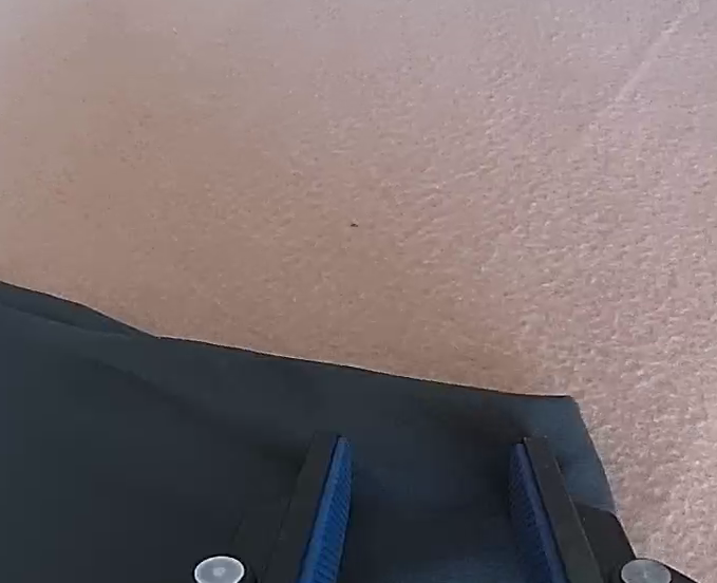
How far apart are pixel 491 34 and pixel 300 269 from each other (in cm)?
11.0

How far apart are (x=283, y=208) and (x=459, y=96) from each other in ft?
0.220

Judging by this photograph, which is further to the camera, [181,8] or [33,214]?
[181,8]

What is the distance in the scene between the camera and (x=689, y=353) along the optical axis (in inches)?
5.56

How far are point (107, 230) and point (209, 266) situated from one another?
0.046m

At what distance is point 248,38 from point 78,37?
10.7cm

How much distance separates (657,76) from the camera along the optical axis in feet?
0.617

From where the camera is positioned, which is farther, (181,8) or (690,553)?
(181,8)

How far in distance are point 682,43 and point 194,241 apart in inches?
6.92

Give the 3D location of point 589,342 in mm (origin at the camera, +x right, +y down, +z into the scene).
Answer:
(55, 13, 149)

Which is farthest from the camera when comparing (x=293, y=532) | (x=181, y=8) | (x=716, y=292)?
(x=181, y=8)

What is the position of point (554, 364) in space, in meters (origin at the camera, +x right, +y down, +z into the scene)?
(0.046, 0.018, 0.148)

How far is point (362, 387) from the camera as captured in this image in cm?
14.0

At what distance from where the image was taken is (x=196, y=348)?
0.506 feet

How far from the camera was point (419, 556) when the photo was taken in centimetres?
11.8

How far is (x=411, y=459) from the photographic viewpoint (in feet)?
0.420

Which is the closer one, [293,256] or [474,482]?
[474,482]

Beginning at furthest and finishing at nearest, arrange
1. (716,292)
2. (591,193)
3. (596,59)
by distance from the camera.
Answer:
(596,59)
(591,193)
(716,292)

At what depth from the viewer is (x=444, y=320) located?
0.161 m

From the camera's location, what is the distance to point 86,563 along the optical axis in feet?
0.436

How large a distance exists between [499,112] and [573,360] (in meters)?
0.086

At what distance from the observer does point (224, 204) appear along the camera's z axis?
19.9 centimetres

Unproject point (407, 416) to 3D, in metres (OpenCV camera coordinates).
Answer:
(0.010, 0.026, 0.134)
